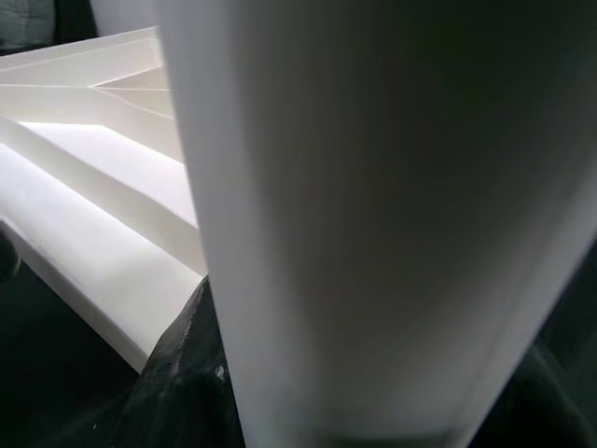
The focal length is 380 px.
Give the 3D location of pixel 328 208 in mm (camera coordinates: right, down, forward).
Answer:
(4, -2, 49)

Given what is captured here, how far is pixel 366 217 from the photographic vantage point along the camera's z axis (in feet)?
0.16

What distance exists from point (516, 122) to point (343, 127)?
0.065 feet

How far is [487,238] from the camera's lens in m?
0.05

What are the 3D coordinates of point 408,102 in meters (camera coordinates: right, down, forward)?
(0.012, -0.013, 0.042)

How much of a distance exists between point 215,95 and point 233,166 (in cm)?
1.1

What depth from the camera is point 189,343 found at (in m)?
0.06

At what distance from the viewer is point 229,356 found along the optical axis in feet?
0.21

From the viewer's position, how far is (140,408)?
56 millimetres

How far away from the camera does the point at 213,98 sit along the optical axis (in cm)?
5.6

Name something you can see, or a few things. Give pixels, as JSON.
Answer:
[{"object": "leg", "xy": [373, 215]}]

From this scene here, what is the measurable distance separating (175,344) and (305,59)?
0.05 metres

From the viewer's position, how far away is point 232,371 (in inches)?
2.48

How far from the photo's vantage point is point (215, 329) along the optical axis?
0.06m
